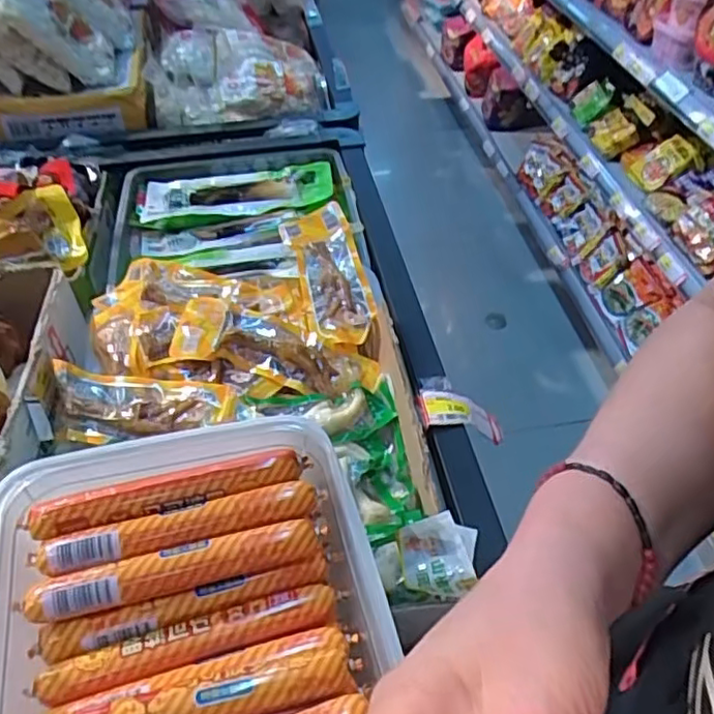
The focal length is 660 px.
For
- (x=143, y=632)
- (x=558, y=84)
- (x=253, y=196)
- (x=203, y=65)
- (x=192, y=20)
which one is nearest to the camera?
(x=143, y=632)

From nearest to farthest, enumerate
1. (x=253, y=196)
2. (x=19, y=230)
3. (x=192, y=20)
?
1. (x=19, y=230)
2. (x=253, y=196)
3. (x=192, y=20)

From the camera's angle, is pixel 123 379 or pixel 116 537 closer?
pixel 116 537

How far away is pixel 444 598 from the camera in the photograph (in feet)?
1.570

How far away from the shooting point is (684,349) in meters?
0.329

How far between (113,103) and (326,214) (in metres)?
0.444

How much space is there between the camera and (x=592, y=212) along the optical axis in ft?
6.108

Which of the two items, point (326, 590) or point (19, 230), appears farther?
point (19, 230)

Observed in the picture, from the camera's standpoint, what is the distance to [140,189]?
90.0 cm

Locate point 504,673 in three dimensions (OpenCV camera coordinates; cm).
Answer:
(4.7, 10.0, 20.9)

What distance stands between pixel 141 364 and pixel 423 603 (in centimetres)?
33.5

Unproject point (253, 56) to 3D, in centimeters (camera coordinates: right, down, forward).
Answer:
(-16.6, -47.8, 104.5)

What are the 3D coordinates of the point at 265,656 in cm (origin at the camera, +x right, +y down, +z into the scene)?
(-5.2, 17.2, 37.6)

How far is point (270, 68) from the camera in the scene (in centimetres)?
104.4

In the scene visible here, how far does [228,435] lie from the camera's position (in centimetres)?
45.2

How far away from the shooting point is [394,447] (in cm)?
58.6

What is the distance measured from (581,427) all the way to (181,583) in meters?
1.420

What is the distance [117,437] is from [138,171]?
0.489m

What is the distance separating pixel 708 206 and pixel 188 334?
121.5 cm

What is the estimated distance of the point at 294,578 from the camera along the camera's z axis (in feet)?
1.340

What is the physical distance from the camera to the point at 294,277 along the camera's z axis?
71.9cm

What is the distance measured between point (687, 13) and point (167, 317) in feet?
4.264
